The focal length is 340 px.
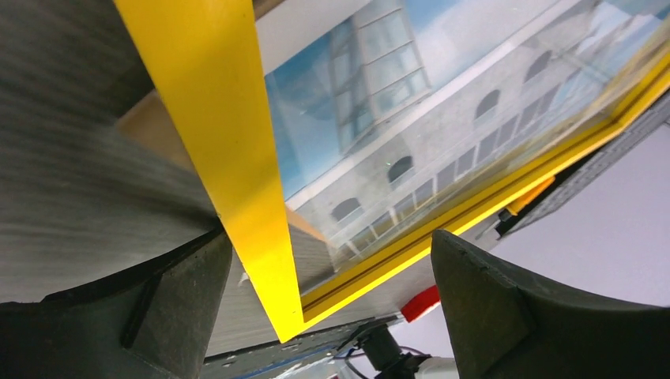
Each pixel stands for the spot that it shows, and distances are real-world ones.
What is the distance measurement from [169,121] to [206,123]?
23mm

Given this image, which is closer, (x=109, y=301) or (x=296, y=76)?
(x=109, y=301)

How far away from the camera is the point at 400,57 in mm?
122

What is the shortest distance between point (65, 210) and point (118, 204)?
0.013 m

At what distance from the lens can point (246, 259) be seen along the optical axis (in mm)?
136

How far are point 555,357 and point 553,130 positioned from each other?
0.959ft

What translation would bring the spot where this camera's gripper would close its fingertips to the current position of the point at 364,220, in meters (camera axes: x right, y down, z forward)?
(0.021, 0.000, 0.066)

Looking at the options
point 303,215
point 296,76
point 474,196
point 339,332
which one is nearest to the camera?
point 296,76

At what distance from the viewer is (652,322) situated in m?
0.045

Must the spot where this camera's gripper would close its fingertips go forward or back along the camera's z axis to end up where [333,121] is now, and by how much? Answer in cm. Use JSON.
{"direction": "back", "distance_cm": 2.1}

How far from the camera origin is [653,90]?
0.329 metres

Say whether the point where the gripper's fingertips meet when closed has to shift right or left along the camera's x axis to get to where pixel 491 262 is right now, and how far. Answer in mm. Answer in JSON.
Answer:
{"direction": "right", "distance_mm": 48}

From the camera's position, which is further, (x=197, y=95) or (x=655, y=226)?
(x=655, y=226)

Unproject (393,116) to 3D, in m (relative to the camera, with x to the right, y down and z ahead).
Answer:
(0.025, -0.032, 0.147)

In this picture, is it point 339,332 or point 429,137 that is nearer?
point 429,137

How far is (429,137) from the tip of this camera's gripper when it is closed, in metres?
0.076

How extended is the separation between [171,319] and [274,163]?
0.174ft

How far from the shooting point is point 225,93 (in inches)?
2.97

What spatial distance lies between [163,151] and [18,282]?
0.065 m

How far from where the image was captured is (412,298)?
65.8cm

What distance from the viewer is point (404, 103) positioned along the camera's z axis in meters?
0.144

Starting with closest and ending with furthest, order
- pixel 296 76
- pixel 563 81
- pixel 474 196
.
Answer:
pixel 296 76 → pixel 563 81 → pixel 474 196

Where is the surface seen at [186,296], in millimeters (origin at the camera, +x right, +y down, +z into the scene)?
(-46, 32, 105)

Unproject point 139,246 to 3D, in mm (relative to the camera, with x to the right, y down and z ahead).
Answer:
(-73, 20, 126)

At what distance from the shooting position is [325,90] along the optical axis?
11.5 cm

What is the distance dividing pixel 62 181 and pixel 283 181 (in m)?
0.071

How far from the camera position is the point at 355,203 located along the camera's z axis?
19.1 cm
